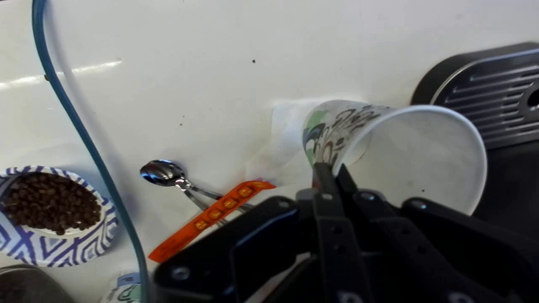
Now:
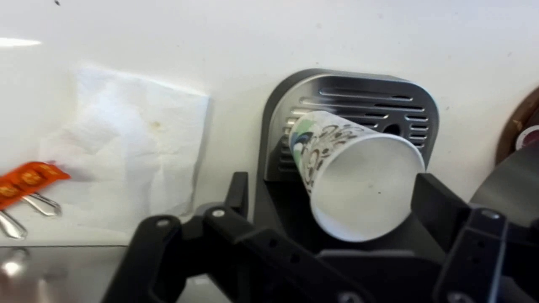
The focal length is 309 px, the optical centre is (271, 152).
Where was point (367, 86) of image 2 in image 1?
[514, 62]
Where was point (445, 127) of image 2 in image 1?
out of view
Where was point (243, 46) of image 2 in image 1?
[392, 53]
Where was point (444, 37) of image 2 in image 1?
out of view
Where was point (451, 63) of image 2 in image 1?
out of view
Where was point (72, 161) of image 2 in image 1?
[268, 174]
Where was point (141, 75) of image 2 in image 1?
[313, 98]
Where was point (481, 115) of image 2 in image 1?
out of view
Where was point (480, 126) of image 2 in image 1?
out of view
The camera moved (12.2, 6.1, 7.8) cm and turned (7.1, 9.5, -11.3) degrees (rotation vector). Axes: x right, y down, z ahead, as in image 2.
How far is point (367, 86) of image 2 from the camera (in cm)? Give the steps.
In image 1: (514, 62)
Lens distortion: small
Without the rotation = (514, 62) rotated by (-7.1, -9.5, 11.3) degrees = (444, 148)
Parallax in x = 444 - 367 = 77 px
Pixels from centre = 444 - 271 = 173 px
Depth = (focal length * move right - pixels from centre * move ahead) / parallax = (309 * 12.2 - 173 * 7.8) / 77 = (3769.8 - 1349.4) / 77 = 2420.4 / 77 = 31.4 cm
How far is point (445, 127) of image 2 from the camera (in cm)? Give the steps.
In image 1: out of view, so can't triangulate
Depth ≈ 40.2 cm
